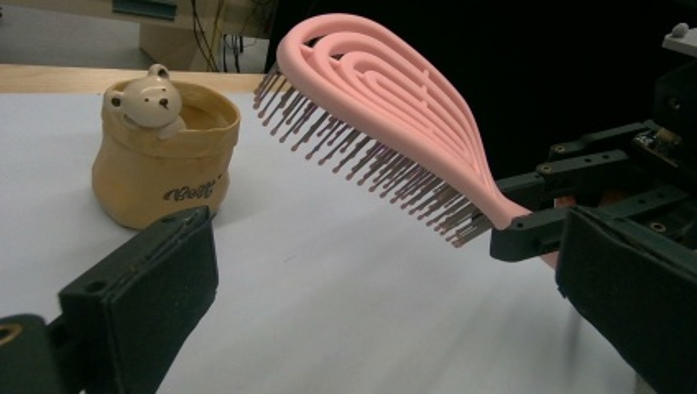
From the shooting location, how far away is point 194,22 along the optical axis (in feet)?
4.676

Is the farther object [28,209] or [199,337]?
[28,209]

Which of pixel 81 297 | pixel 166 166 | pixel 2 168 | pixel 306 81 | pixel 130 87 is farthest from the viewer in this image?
pixel 2 168

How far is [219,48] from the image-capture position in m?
1.583

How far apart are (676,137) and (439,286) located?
18.6 cm

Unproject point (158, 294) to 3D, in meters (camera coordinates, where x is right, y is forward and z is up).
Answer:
(-0.036, 0.067, -0.018)

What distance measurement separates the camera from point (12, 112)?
27.2 centimetres

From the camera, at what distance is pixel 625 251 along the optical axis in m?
0.064

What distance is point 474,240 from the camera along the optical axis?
38.6cm

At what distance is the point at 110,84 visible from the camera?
1.275ft

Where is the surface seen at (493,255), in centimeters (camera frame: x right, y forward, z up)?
(7.3, 17.9, -2.9)

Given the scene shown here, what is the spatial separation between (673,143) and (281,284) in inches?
9.47

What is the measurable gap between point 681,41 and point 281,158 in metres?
0.305

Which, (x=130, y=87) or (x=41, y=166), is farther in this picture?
(x=41, y=166)

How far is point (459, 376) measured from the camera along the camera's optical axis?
238 millimetres

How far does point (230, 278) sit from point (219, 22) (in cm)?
157.2

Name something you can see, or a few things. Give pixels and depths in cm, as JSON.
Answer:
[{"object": "tan pot", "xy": [163, 161], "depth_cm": 20.5}]

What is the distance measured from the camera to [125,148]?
0.199m
